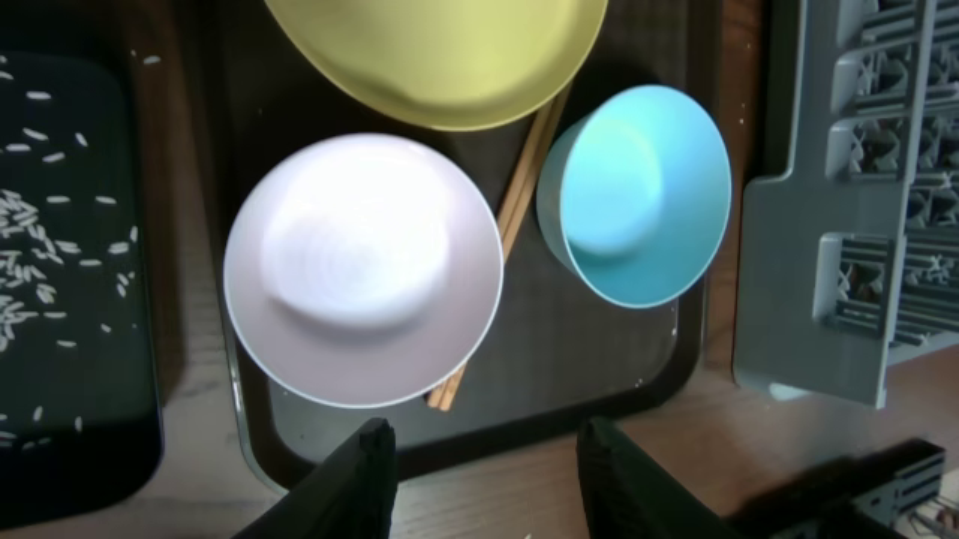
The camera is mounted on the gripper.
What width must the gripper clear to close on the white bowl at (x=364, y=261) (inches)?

Width-wise, the white bowl at (x=364, y=261) comes in at 4.7 in.

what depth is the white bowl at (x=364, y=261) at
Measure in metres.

The z-distance from the camera to the white bowl at (x=364, y=261) is 0.250 m.

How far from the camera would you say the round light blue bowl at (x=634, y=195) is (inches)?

The round light blue bowl at (x=634, y=195) sits 12.4 in from the camera.

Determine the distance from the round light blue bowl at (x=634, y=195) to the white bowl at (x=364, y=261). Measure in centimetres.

The actual distance between the round light blue bowl at (x=634, y=195) and the white bowl at (x=364, y=261) is close to 17.6 cm.

